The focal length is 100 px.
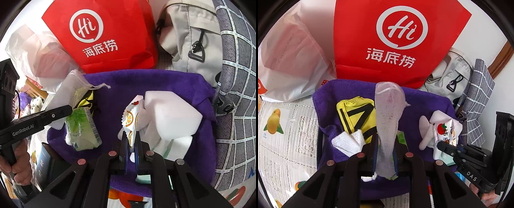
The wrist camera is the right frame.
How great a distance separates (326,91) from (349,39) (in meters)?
0.103

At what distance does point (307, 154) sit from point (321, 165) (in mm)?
54

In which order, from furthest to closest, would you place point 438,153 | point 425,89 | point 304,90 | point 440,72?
point 425,89, point 440,72, point 438,153, point 304,90

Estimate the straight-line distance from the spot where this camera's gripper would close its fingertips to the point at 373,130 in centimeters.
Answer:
2.8

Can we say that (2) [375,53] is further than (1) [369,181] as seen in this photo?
Yes

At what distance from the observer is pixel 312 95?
142 millimetres

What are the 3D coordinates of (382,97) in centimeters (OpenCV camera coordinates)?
(-0.3, -1.6, 11.3)

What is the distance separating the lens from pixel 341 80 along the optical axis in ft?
0.577

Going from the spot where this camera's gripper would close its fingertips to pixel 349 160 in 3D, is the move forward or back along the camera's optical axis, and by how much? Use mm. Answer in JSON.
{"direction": "back", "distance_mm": 62}

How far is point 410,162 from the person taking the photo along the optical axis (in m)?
0.069

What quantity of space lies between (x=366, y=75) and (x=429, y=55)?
14.3 centimetres

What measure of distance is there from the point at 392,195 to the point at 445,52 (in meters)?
0.283

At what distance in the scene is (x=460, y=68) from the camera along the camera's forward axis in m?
0.196

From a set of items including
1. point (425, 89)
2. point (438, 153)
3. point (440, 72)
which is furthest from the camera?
point (425, 89)

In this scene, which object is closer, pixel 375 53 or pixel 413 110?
pixel 375 53

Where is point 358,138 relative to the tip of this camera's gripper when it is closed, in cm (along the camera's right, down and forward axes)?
(-3.5, 0.3, 0.0)

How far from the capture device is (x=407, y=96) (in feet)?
0.740

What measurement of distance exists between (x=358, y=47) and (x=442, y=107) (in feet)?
0.864

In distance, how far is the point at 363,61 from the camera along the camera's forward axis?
0.570 ft

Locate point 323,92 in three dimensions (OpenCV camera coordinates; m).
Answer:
(-0.110, -0.034, 0.152)

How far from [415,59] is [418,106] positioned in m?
0.119

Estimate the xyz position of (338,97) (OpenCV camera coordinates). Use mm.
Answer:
(-90, -26, 178)

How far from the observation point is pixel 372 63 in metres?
0.178

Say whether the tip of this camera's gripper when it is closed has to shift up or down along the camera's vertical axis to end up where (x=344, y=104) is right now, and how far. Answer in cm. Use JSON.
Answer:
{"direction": "up", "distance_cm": 4.6}

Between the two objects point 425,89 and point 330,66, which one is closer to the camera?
point 330,66

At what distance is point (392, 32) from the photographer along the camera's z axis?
0.120m

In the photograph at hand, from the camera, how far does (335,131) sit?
147 millimetres
